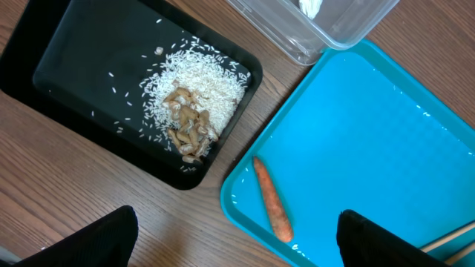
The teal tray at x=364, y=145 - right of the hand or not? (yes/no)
yes
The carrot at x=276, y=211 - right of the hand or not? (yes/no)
yes
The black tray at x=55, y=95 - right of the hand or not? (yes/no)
no
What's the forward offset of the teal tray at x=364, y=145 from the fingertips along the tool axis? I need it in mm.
That'd be 228 millimetres.
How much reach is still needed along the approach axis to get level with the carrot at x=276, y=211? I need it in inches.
Estimated 6.8 inches.
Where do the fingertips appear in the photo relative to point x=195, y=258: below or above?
The fingertips appear above point x=195, y=258 in the photo.
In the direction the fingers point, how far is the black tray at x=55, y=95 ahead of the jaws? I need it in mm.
About 234 millimetres along the axis.
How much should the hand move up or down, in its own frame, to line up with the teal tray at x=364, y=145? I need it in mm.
Move 92 millimetres down.
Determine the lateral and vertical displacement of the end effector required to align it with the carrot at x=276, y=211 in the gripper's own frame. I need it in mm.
You'd move 51 millimetres right and 162 millimetres down.
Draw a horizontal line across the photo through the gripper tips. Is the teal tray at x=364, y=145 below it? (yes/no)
No.
